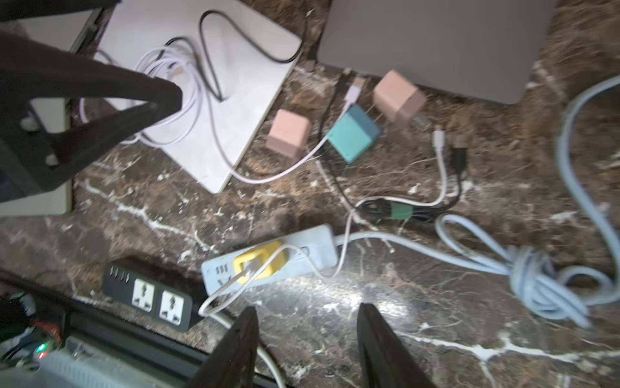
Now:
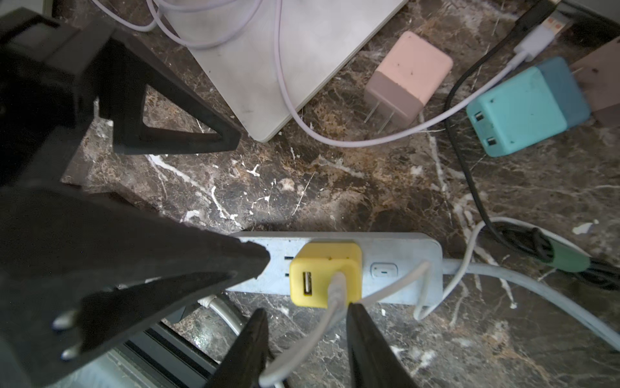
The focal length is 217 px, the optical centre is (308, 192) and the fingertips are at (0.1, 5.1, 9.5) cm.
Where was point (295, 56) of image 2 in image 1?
[225, 136]
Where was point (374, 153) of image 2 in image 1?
[287, 180]
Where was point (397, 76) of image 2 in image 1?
[279, 135]
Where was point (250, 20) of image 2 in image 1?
[195, 123]
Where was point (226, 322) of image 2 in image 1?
[223, 325]
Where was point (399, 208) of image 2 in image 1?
[311, 209]
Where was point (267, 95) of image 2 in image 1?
[214, 163]
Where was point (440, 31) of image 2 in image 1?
[305, 99]
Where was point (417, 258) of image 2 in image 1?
[317, 239]
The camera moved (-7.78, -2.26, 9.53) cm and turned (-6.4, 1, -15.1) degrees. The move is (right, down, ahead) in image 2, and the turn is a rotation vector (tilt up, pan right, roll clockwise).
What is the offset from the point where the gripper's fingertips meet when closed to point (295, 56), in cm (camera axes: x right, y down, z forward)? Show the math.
Match in image 1: (225, 136)
Lens distortion: small
Without the rotation = (225, 136) rotated by (6.4, -1, 15.1) degrees = (239, 88)
Parallax in x = 239 - 295 = -56 px
Pixels from centre = 239 - 308 = -69 px
Depth = (focal length × move right - pixels from centre × move ahead) / parallax = (217 × (-7.78) - (-69) × 9.53) / (-56) = (-1688.26 - (-657.57)) / (-56) = -1030.69 / (-56) = 18.4 cm
Right of the camera ≈ -1.1 cm
Down from the camera ≈ -10.8 cm
From the fingertips = (right, down, depth) - fingertips = (-1.1, -10.8, 18.4) - (0.1, 5.1, 9.5) = (-1.2, -15.9, 8.9) cm
Between the fingers? no
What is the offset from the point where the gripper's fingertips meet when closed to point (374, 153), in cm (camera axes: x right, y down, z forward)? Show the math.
Match in image 1: (287, 180)
Lens distortion: small
Without the rotation = (287, 180) rotated by (6.4, -1, 15.1) degrees = (290, 150)
Parallax in x = 290 - 374 = -84 px
Pixels from centre = 290 - 308 = -18 px
Depth = (focal length × move right - pixels from centre × move ahead) / parallax = (217 × (-7.78) - (-18) × 9.53) / (-84) = (-1688.26 - (-171.54)) / (-84) = -1516.72 / (-84) = 18.1 cm
Right of the camera ≈ 5.4 cm
Down from the camera ≈ -3.1 cm
From the fingertips = (right, down, depth) - fingertips = (5.4, -3.1, 18.1) - (0.1, 5.1, 9.5) = (5.3, -8.2, 8.6) cm
Between the fingers? no
